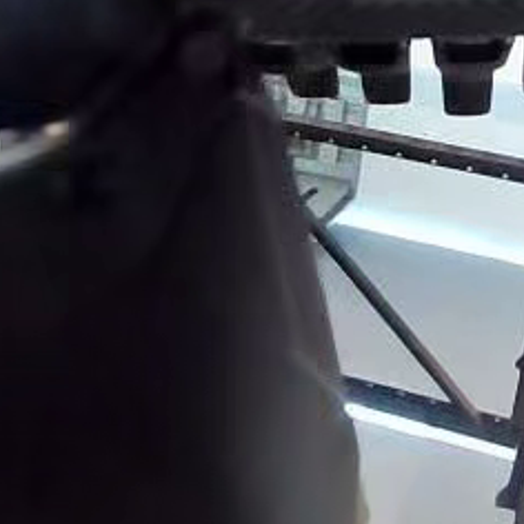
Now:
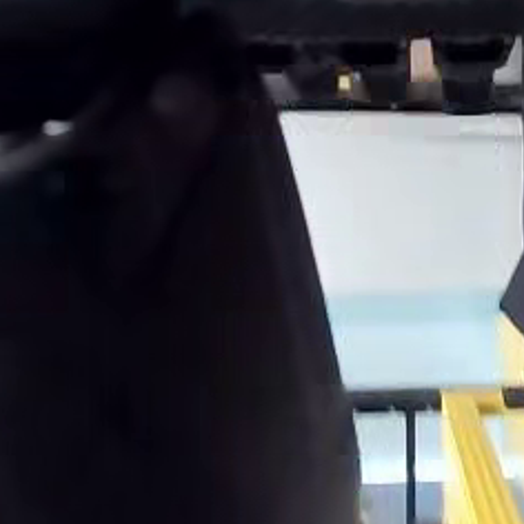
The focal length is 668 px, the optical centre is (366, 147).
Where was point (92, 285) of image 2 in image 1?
moved
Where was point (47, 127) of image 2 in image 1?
on the gripper
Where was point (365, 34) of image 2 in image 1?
on the gripper
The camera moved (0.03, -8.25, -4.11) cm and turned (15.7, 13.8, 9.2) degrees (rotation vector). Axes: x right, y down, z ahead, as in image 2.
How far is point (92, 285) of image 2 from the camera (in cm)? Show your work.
Same point in image 1: it moved, so can't triangulate
Estimated depth: about 4.8 cm
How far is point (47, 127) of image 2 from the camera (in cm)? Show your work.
Same point in image 1: it moves with the camera, so can't triangulate
Estimated depth: about 5.0 cm
